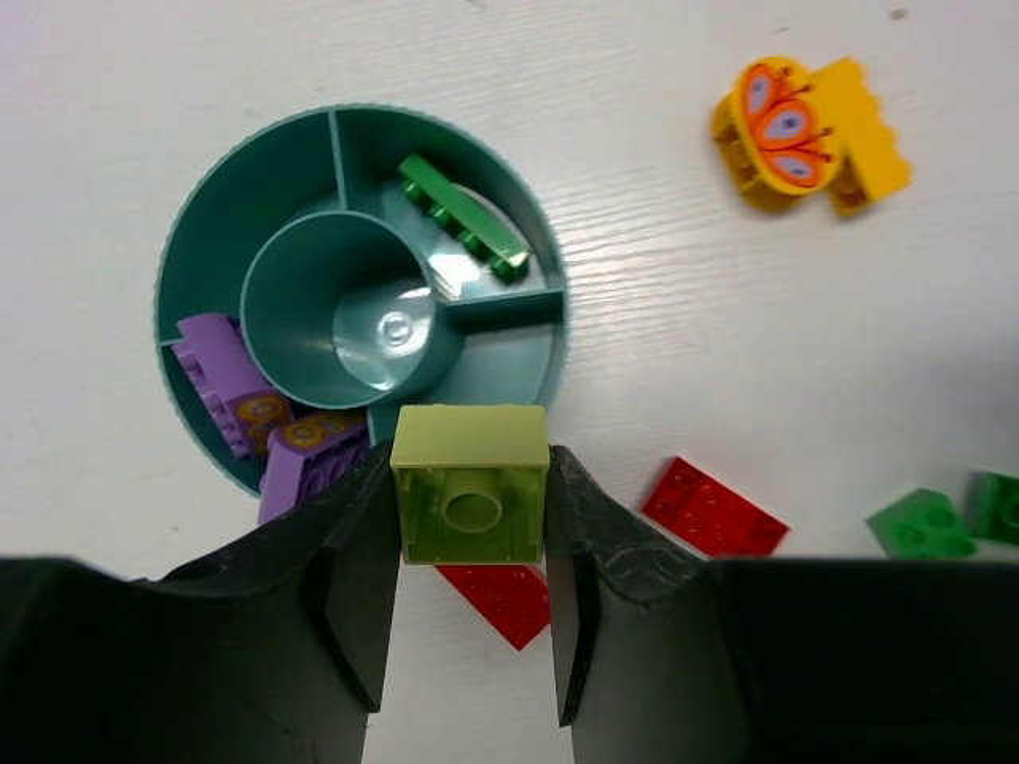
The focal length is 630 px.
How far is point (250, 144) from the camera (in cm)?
21.8
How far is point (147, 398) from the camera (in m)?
0.319
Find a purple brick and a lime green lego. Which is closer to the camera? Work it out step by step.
Purple brick: pixel (239, 397), depth ≈ 18.7 cm
Lime green lego: pixel (468, 465), depth ≈ 13.0 cm
Compare the depths: 13.0 < 18.7
Answer: lime green lego
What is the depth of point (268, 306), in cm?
20.9
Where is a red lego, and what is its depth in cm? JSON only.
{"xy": [712, 518], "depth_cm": 29.0}
